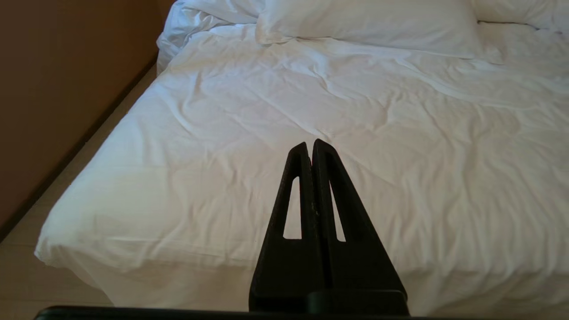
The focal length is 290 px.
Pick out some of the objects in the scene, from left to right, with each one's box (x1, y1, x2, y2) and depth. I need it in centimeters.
- white duvet: [36, 24, 569, 319], 54.3 cm
- white pillow: [256, 0, 500, 63], 89.8 cm

